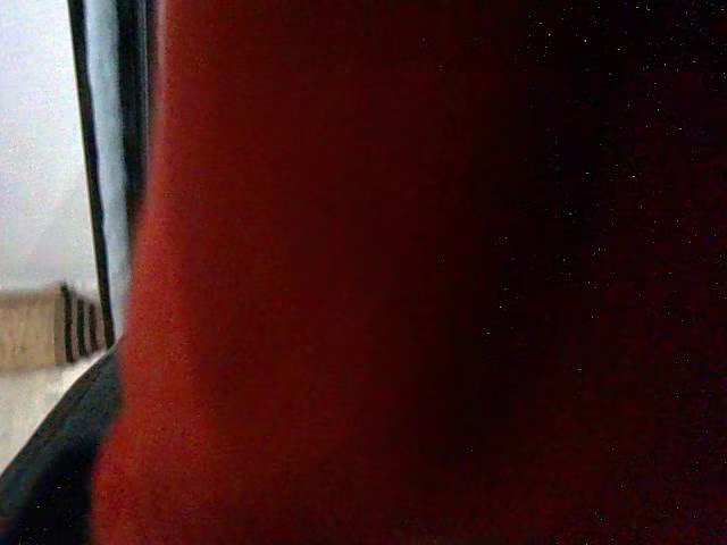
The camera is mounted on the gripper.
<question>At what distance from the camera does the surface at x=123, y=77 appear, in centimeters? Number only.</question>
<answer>20.5</answer>
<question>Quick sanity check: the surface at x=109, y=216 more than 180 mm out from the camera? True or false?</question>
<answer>true</answer>
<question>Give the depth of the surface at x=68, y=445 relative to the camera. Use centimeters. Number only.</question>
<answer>6.1</answer>
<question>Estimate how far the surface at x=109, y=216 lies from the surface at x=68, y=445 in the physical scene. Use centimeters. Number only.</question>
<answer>20.2</answer>
